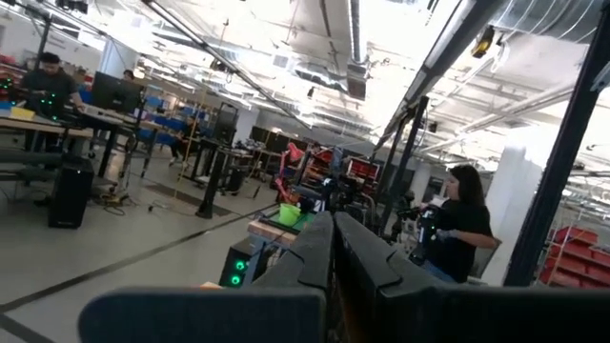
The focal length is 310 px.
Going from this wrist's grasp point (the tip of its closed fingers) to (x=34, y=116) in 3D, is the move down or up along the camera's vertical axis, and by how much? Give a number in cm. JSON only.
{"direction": "up", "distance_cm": 60.0}

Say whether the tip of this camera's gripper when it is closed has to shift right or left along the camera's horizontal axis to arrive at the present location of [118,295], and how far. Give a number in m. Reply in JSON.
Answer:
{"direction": "left", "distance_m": 0.031}

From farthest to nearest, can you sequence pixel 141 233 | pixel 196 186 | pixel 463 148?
pixel 196 186
pixel 463 148
pixel 141 233

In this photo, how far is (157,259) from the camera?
9.307 ft

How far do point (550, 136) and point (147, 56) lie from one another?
6.581m

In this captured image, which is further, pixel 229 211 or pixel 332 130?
pixel 332 130

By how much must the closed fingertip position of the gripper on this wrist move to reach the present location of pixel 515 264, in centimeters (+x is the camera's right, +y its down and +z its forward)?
(45.5, 18.3, 57.3)

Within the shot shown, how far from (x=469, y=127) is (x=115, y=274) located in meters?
5.223

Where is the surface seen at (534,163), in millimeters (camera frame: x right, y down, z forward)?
(3129, -147, 4207)

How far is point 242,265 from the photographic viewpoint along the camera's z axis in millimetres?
2291

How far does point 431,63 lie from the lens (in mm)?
2526

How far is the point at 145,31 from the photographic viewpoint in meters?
5.455

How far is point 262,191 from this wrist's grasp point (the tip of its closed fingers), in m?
6.550

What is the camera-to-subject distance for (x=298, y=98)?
580.5 centimetres

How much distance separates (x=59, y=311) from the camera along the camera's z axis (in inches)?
72.45

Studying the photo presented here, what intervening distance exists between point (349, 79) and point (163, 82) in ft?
11.207

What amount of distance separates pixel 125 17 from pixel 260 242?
17.999 ft

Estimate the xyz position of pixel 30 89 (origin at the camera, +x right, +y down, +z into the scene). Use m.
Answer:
(-2.875, -0.886, 3.179)

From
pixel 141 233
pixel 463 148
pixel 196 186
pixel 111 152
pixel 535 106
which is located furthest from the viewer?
pixel 196 186

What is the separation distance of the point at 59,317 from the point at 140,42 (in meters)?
5.120

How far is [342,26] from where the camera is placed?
4130mm

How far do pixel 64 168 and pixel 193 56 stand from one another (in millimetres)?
3597

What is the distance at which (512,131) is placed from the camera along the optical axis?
4.546m

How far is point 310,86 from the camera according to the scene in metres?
5.728

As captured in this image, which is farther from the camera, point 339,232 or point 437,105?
point 437,105

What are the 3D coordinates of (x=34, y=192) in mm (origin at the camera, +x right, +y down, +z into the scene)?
(-2994, 208, 3354)
